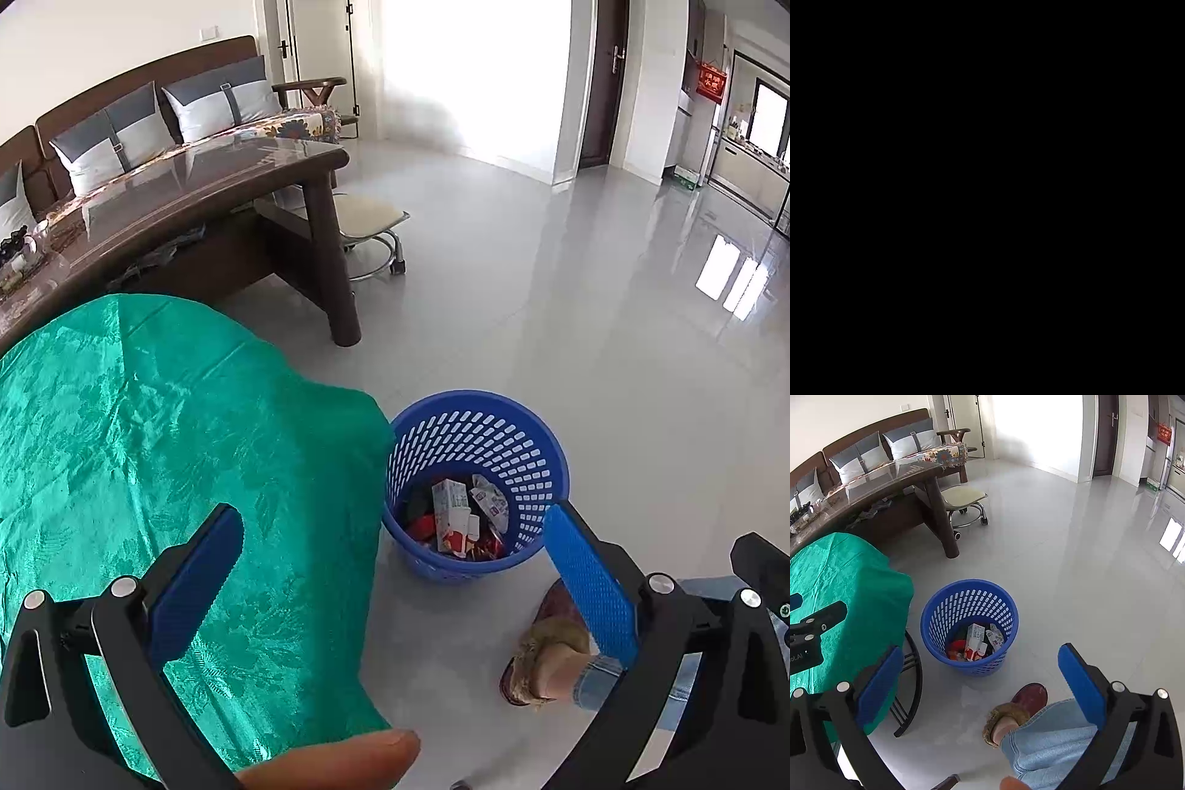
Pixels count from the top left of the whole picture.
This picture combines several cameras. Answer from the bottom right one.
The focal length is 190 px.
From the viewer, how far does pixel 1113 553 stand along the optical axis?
962 millimetres

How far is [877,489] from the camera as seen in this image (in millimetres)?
553

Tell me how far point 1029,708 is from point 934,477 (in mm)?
913

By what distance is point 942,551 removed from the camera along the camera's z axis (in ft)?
3.330

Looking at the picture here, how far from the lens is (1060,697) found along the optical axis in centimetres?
53.9

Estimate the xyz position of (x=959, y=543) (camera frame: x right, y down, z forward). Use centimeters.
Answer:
(-15.6, -27.9, 104.2)

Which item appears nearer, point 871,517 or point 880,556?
point 880,556

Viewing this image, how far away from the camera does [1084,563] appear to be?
91.0 centimetres

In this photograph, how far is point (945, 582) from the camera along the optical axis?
875 mm

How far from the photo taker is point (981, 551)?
0.990 meters

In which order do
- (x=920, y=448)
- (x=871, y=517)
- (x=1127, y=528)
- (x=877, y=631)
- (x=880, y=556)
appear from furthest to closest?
1. (x=920, y=448)
2. (x=1127, y=528)
3. (x=871, y=517)
4. (x=880, y=556)
5. (x=877, y=631)

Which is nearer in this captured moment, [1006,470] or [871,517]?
[871,517]

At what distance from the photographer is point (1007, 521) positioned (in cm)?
116.6

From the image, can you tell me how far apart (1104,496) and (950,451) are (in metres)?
1.597

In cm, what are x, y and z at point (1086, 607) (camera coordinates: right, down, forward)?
(44.2, 6.5, 75.3)

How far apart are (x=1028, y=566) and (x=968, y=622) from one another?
0.437m

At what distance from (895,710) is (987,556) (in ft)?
2.696
